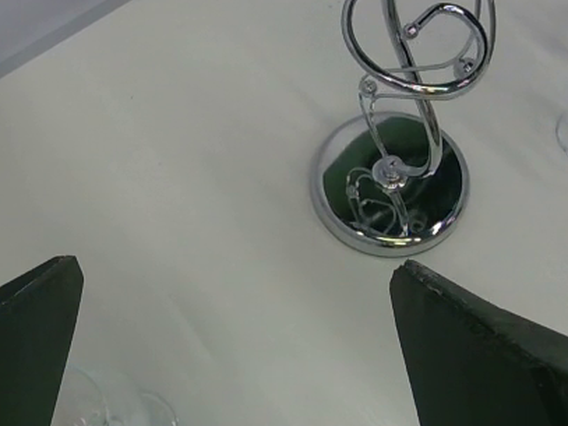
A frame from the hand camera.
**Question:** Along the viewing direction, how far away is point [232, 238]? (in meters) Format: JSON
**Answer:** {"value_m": 0.522}

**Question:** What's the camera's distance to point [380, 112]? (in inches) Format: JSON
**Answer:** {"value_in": 22.5}

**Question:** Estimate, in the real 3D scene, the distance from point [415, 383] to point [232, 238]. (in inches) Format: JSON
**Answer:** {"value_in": 15.6}

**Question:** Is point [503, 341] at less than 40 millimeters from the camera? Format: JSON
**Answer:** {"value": false}

